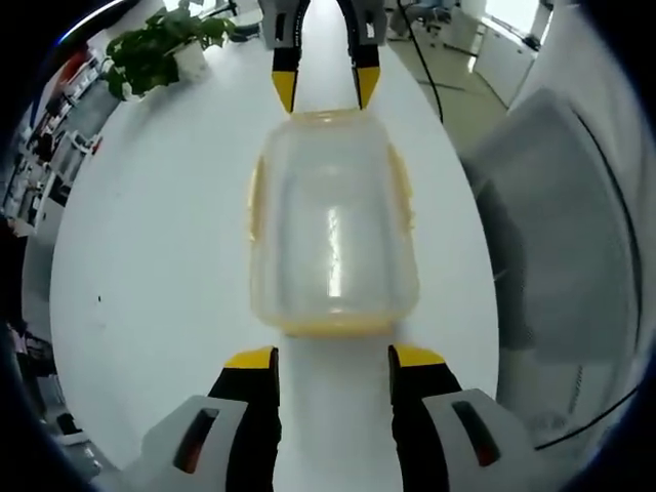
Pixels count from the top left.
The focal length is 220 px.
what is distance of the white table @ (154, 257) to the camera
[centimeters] 21.9 cm
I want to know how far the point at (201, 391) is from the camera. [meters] 0.171 m
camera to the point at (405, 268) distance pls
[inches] 8.1 in
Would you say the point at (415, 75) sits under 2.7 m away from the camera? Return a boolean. True
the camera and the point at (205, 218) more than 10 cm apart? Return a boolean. True
